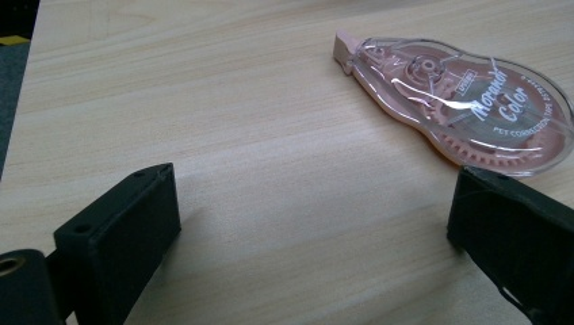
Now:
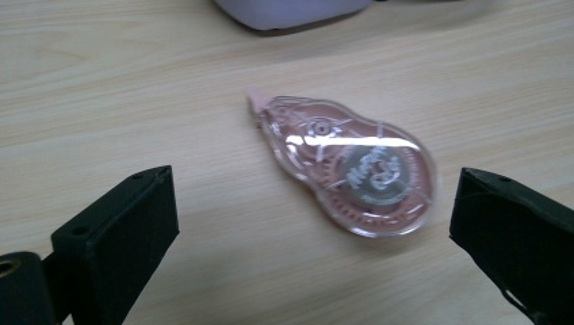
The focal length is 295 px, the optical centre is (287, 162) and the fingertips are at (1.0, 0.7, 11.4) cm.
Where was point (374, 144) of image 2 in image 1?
[491, 77]
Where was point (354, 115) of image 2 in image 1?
[459, 52]
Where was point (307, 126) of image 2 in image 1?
[411, 64]
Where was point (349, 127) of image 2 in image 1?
[455, 66]
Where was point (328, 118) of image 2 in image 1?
[432, 56]
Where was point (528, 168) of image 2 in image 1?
out of view
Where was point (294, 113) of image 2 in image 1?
[391, 53]
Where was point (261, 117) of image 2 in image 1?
[355, 59]
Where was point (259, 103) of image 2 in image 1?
[351, 45]
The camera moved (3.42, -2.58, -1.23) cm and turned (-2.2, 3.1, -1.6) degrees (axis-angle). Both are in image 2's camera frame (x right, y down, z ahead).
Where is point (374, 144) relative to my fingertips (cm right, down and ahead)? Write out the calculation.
Same point in image 1: (491, 77)
Lens distortion: small
Without the rotation = (491, 77) rotated by (2.2, -3.1, 1.6) degrees = (473, 73)
Shift in x = 473 - 374 = 99 px
Pixels from centre = 473 - 287 = 186 px
Depth = (focal length * move right - pixels from centre * move ahead) / shift = (295 * 3.42 - 186 * (-1.23)) / 99 = (1008.9 - (-228.78)) / 99 = 1237.68 / 99 = 12.5 cm
Right of the camera = (x - centre x) * depth / focal length = (374 - 287) * 12.5 / 295 = 3.7 cm
Down from the camera = (y - centre y) * depth / focal length = (144 - 162) * 12.5 / 295 = -0.8 cm
Offset = (right, down, depth) - fingertips = (3.7, -0.8, 12.5) - (1.0, 0.7, 11.4) = (2.7, -1.5, 1.1) cm
Between the fingers? no
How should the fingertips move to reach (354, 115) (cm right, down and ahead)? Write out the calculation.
Same point in image 1: (459, 52)
Lens distortion: small
Without the rotation = (459, 52) rotated by (2.2, -3.1, 1.6) degrees = (444, 47)
Shift in x = 444 - 354 = 90 px
Pixels from centre = 444 - 287 = 157 px
Depth = (focal length * move right - pixels from centre * move ahead) / shift = (295 * 3.42 - 157 * (-1.23)) / 90 = (1008.9 - (-193.11)) / 90 = 1202.01 / 90 = 13.4 cm
Right of the camera = (x - centre x) * depth / focal length = (354 - 287) * 13.4 / 295 = 3.0 cm
Down from the camera = (y - centre y) * depth / focal length = (115 - 162) * 13.4 / 295 = -2.1 cm
Offset = (right, down, depth) - fingertips = (3.0, -2.1, 13.4) - (1.0, 0.7, 11.4) = (2.0, -2.8, 2.0) cm
Between the fingers? no
